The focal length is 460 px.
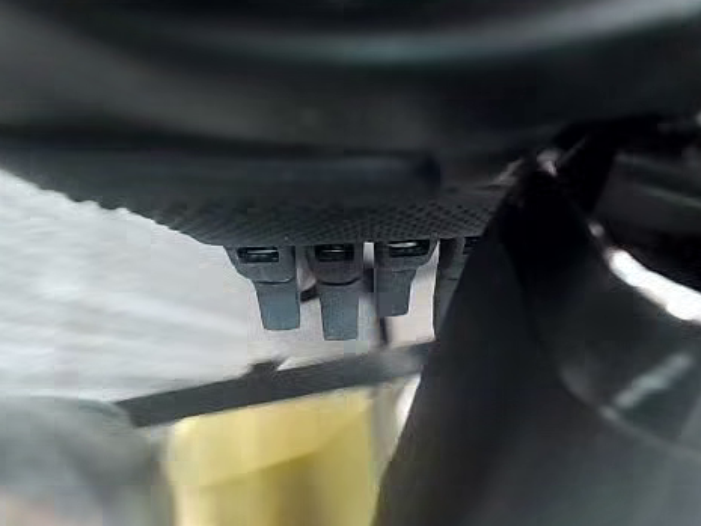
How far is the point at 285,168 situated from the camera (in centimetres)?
6.2

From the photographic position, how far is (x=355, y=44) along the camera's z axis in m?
0.048

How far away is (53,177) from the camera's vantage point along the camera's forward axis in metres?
0.063

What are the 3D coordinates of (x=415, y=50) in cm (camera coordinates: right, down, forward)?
(0.7, -2.2, 4.8)

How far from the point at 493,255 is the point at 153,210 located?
5.3 cm

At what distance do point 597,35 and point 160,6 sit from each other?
4.3 centimetres

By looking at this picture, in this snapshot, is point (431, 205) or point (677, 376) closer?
point (677, 376)

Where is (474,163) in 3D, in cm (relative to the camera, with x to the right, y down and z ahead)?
(1.6, -1.3, 6.1)

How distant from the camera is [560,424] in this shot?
54 millimetres

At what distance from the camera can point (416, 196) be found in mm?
70

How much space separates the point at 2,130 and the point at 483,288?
63mm

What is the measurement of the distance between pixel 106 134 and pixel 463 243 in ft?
0.220

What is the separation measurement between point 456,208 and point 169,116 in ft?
0.144

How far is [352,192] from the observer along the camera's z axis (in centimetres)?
6.9

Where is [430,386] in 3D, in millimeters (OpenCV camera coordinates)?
(13, 20, 74)

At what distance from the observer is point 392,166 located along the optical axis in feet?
0.202

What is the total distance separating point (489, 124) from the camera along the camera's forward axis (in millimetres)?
55

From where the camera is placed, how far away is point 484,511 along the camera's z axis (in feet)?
0.207

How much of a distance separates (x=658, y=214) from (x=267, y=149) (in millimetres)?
47
